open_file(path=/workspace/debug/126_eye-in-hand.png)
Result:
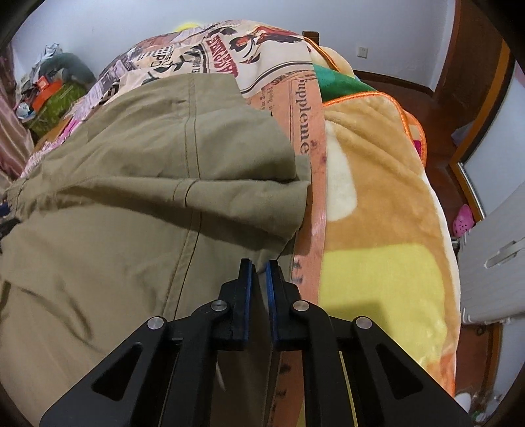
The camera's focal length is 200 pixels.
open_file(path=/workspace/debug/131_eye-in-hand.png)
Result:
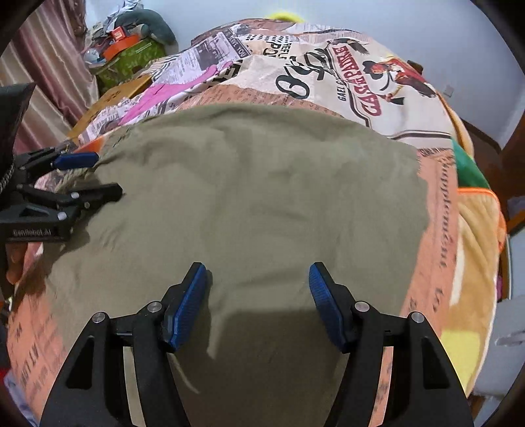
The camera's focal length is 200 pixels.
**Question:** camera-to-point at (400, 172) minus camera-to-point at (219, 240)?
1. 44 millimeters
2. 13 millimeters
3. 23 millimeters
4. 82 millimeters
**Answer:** 3

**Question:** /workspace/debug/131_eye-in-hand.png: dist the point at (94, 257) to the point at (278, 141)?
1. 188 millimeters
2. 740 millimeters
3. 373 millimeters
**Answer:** 1

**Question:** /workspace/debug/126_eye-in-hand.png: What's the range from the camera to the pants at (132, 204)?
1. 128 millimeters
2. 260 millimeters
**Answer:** 1

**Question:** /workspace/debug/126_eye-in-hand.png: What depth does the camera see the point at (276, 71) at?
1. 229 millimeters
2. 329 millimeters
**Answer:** 1

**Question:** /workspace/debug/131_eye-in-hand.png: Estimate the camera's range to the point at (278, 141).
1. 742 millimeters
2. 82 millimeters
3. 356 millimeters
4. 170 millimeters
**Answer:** 4

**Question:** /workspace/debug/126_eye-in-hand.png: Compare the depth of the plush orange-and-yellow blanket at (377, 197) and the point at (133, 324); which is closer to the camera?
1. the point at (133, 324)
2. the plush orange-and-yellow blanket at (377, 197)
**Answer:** 1

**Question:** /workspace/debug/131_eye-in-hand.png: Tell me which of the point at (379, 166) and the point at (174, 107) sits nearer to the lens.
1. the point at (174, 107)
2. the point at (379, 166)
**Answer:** 2

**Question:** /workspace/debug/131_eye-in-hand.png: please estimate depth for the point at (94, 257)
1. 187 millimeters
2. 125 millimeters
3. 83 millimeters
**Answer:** 2

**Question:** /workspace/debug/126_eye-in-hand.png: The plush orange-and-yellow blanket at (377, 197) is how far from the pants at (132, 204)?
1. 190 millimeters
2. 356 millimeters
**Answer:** 1

